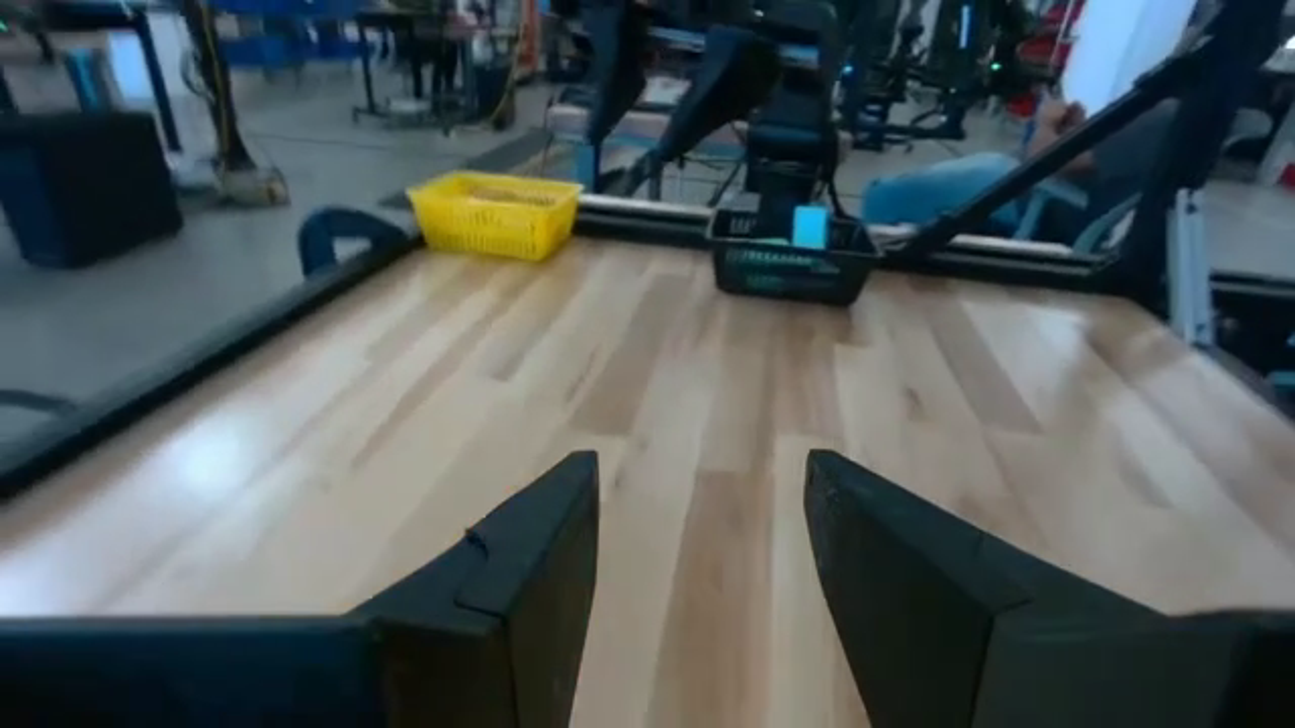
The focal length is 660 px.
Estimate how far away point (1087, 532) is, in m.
0.34
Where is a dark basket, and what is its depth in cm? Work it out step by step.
Position in the image: (771, 271)
Opposite edges: (713, 251), (872, 265)
Size in the image = √((872 − 713)² + (265 − 251)²) = 160 px
True size ≈ 13.9 cm
Distance = focal length × true size ÷ size in the image = 660 × 13.9 ÷ 160 = 57.3 cm
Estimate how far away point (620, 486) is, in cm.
35.0
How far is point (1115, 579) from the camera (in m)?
0.31
